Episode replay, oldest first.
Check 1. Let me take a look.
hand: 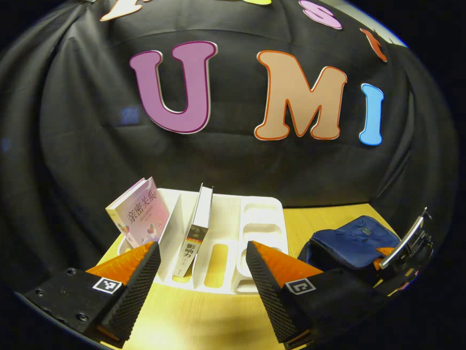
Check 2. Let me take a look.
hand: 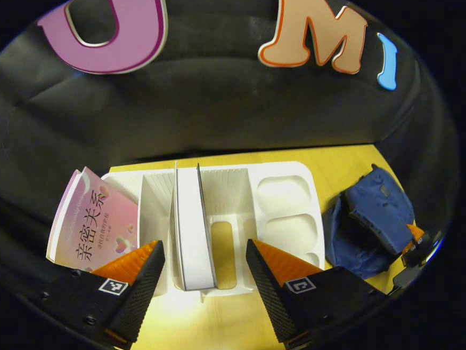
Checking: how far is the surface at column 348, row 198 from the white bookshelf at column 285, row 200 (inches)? 9.1 inches
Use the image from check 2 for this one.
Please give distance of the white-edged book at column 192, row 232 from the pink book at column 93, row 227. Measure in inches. 6.0 inches
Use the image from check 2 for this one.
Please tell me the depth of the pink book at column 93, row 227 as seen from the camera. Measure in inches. 6.5 inches
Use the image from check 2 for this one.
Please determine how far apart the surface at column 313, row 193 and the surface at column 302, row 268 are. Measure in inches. 6.8 inches
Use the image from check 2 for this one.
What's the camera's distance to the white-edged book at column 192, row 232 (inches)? 5.7 inches
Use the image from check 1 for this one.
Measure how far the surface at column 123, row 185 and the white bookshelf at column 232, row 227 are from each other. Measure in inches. 18.3 inches
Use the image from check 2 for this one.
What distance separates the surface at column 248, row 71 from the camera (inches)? 10.2 inches
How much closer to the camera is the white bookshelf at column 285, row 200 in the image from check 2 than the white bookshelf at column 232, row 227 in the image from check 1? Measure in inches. 9.2 inches
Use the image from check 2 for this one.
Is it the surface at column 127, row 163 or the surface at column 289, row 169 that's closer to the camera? The surface at column 289, row 169
